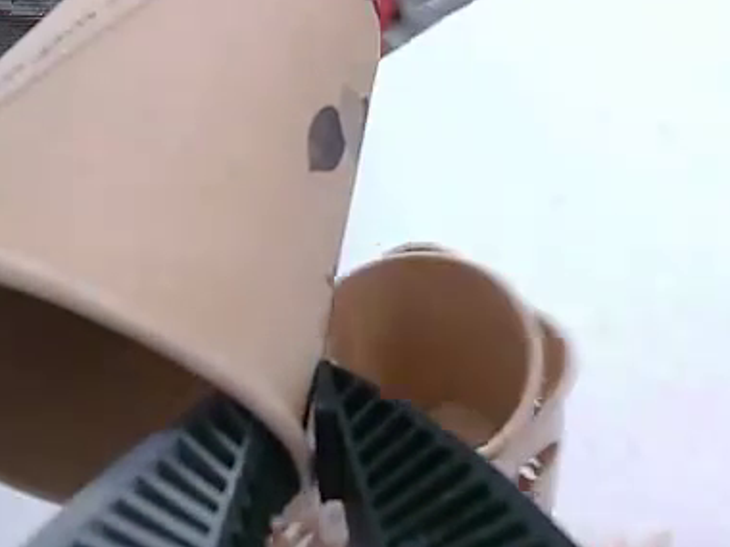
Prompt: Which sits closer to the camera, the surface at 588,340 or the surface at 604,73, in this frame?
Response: I'd say the surface at 588,340.

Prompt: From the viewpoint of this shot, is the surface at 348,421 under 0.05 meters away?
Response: no

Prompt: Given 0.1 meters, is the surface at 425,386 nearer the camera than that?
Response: no

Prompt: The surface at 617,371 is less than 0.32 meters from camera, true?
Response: no

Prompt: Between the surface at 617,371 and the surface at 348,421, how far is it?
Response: I'd say 0.322 meters.

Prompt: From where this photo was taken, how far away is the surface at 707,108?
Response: 0.496 meters or so.

